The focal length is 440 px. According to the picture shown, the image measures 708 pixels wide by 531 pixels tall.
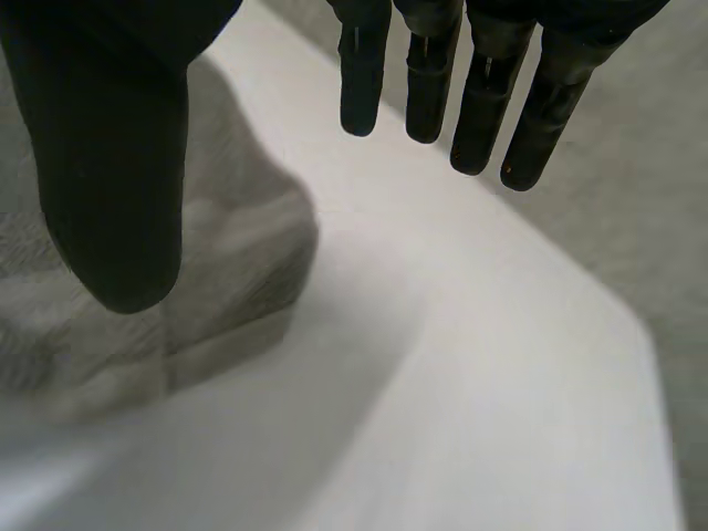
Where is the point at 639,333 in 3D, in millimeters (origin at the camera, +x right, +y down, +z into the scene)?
(327, 81, 488)

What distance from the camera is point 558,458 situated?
288 millimetres

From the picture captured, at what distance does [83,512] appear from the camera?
0.495 ft

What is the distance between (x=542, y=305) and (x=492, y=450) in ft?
0.61

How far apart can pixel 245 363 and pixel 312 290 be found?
0.228 ft

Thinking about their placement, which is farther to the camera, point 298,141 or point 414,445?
point 298,141

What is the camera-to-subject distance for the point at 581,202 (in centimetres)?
53.5

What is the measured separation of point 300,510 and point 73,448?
0.308 ft

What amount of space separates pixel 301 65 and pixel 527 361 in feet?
1.28

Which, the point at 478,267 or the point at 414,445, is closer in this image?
the point at 414,445

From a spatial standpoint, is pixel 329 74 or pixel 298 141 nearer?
pixel 298 141

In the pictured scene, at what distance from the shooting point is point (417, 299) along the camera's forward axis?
318 mm

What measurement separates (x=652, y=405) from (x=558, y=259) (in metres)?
0.17

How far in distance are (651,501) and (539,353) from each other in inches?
4.97

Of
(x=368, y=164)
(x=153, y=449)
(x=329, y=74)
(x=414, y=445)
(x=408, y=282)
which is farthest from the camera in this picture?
(x=329, y=74)

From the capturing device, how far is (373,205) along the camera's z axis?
0.37 m

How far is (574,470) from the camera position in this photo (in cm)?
28.9

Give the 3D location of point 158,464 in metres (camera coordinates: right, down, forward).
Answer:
(-0.076, 0.080, 0.172)

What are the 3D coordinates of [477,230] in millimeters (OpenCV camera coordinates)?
(128, -32, 441)

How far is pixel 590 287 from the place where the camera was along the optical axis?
0.50m

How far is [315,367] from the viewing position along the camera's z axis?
0.24 meters

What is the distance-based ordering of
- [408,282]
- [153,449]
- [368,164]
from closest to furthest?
[153,449]
[408,282]
[368,164]

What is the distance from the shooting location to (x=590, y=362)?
0.39 meters
